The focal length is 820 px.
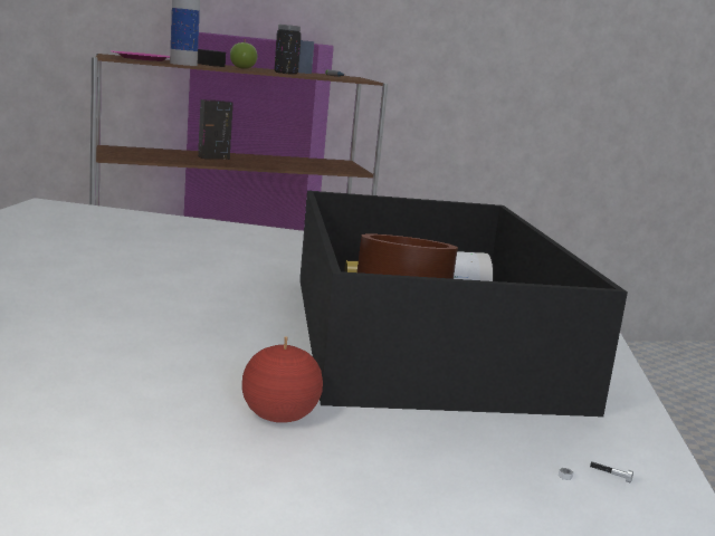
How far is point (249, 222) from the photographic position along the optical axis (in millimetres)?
2961

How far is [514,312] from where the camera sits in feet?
2.326

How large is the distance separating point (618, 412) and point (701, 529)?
0.625ft

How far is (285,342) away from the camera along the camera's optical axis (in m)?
0.664

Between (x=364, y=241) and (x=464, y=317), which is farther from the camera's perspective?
(x=364, y=241)

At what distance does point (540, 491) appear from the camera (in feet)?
1.989

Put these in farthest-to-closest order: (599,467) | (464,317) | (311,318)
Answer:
(311,318), (464,317), (599,467)

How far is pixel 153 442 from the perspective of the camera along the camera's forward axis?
62.0 centimetres

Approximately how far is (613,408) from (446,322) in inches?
7.75

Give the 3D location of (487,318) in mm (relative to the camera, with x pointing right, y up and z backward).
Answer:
(113, -44, -708)

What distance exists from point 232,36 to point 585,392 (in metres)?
2.342

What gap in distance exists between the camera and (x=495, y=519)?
564 mm

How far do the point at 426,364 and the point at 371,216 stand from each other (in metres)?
0.376

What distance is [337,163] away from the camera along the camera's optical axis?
265.8 centimetres

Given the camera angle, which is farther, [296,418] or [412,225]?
[412,225]

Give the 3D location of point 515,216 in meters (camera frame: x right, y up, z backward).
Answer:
(0.196, 0.064, -1.013)

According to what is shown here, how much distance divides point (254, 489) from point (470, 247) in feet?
1.925

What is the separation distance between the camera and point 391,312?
69.6 centimetres

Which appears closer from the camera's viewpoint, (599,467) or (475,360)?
(599,467)

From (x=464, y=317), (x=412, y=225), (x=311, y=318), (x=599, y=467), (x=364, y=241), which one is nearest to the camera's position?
(x=599, y=467)

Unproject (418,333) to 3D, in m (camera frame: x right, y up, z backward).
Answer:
(0.052, -0.056, -0.704)

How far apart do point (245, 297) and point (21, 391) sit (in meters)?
0.340

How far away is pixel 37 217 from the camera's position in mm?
1266
